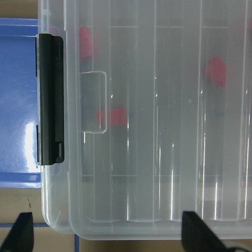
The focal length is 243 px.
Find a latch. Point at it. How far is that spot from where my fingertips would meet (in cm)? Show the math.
Where the fingertips would meet: pixel (108, 214), depth ≈ 16.0 cm
Latch: pixel (50, 100), depth ≈ 33.3 cm
Ahead = object depth - fingertip depth = 33.3 - 16.0 = 17.3 cm
Right of the fingertips ≈ -6.7 cm
Down from the fingertips ≈ -9.3 cm
Distance = √(ahead² + right² + down²) = √(17.3² + (-6.7)² + (-9.3)²) = 20.8 cm
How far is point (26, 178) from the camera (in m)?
0.507
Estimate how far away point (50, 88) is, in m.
0.331
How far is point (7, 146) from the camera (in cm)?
51.1
